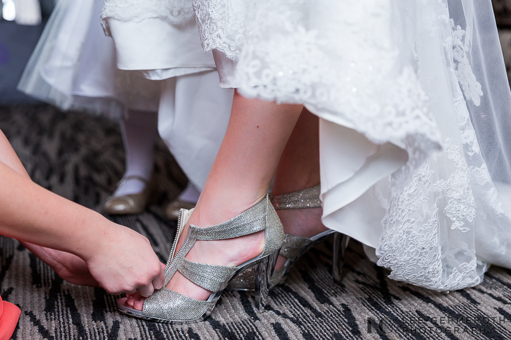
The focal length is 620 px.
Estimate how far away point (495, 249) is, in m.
0.89
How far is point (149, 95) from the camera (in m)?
1.18
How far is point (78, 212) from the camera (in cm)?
69.9
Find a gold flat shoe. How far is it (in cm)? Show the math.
Position in the image: (128, 200)
Opposite edges: (104, 212), (151, 188)
Size in the image = √((151 − 104)² + (212 − 188)²) = 53 px
True size ≈ 10.5 cm
Distance = focal length × true size ÷ size in the image = 620 × 10.5 ÷ 53 = 122.8 cm
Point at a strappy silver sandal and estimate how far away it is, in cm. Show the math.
Position in the image: (214, 274)
Opposite edges: (141, 318), (280, 220)
Size in the image = √((280 − 141)² + (318 − 220)²) = 170 px
True size ≈ 21.5 cm
Distance = focal length × true size ÷ size in the image = 620 × 21.5 ÷ 170 = 78.4 cm
